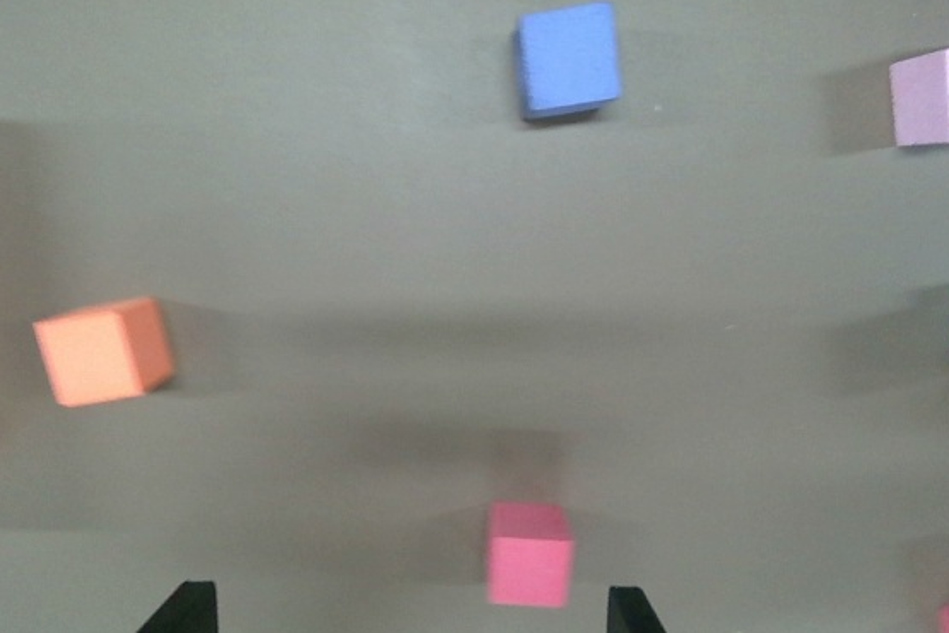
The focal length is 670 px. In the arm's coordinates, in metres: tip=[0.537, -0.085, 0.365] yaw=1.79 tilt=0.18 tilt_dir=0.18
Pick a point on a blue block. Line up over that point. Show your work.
Blue block: at (571, 76)
Spot straight below the gripper: (446, 301)
Offset right in the image: about 0.086 m
Offset up in the image: about 0.157 m
Image right, in the arm's axes = (cos(yaw), sin(yaw)) = (cos(1.79), sin(1.79)) = (-0.217, 0.976)
Image up, in the arm's axes = (-sin(yaw), cos(yaw)) = (-0.976, -0.217)
Move = offset right * image right + offset up * image up = 0.086 * (-0.217, 0.976) + 0.157 * (-0.976, -0.217) = (-0.172, 0.050) m
New position = tip + move = (0.537, -0.085) + (-0.172, 0.050) = (0.365, -0.035) m
Length of the move = sqrt((-0.172)^2 + 0.050^2) = 0.179 m
Already lined up (within 0.02 m)? 0.179 >= 0.02, so no
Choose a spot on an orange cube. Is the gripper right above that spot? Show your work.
Orange cube: at (103, 351)
Spot straight below the gripper: (446, 301)
Offset right in the image: about -0.242 m
Offset up in the image: about -0.018 m
Image right, in the arm's axes = (cos(yaw), sin(yaw)) = (cos(1.79), sin(1.79)) = (-0.217, 0.976)
Image up, in the arm's axes = (-sin(yaw), cos(yaw)) = (-0.976, -0.217)
Move = offset right * image right + offset up * image up = -0.242 * (-0.217, 0.976) + (-0.018) * (-0.976, -0.217) = (0.070, -0.232) m
New position = tip + move = (0.537, -0.085) + (0.070, -0.232) = (0.607, -0.317) m
Length of the move = sqrt(0.070^2 + (-0.232)^2) = 0.242 m
Lined up (within 0.02 m)? 0.242 >= 0.02, so no
